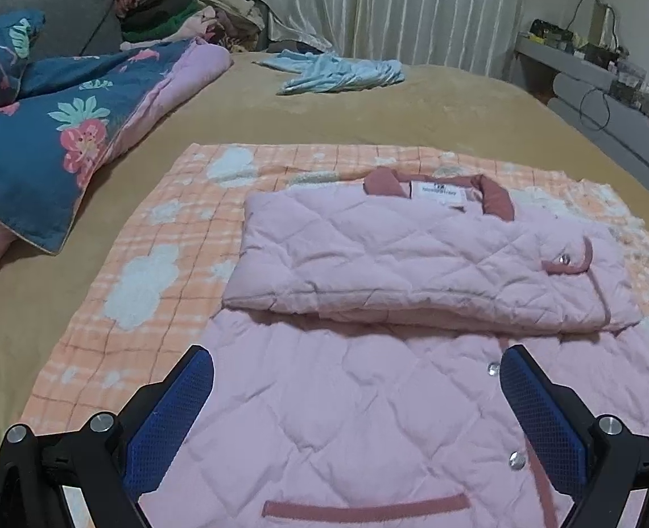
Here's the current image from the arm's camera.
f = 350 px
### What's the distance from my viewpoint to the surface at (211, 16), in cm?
153.0 centimeters

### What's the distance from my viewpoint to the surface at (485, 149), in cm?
72.3 centimeters

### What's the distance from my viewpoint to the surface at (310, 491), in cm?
20.8 centimeters

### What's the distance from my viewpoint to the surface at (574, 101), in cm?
157.4 centimeters

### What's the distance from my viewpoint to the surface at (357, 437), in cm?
24.0 centimeters

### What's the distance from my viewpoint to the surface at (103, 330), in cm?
34.6 centimeters

